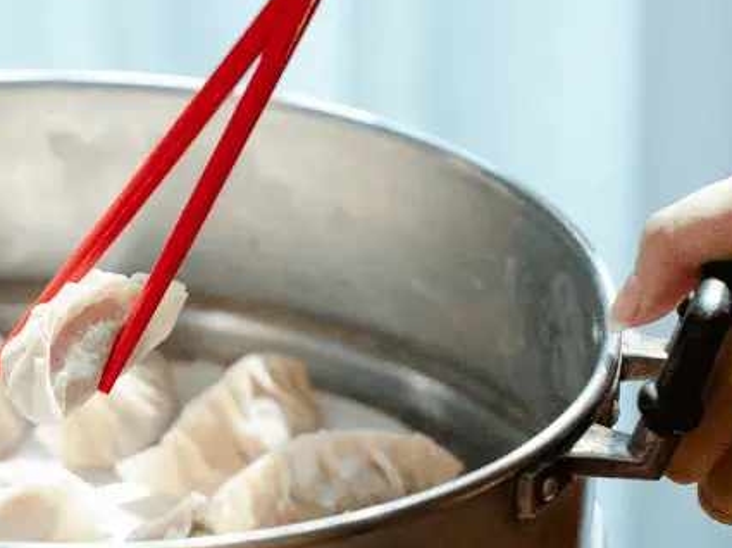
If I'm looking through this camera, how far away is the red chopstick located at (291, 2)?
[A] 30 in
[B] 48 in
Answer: [A]
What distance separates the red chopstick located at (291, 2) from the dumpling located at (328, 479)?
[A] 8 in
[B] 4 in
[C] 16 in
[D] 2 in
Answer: [B]
